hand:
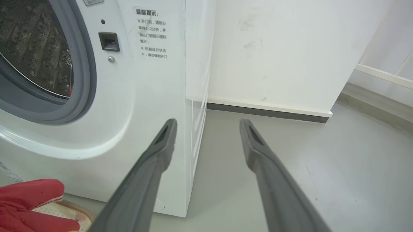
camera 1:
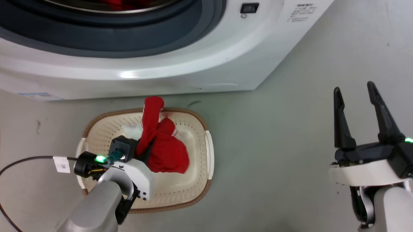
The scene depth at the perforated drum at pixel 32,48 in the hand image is 15.0 inches.
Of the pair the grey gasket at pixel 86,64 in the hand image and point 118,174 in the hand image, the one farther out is point 118,174 in the hand image.
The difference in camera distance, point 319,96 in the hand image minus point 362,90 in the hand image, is -15.0 inches.
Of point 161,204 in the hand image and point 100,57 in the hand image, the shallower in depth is point 100,57 in the hand image.
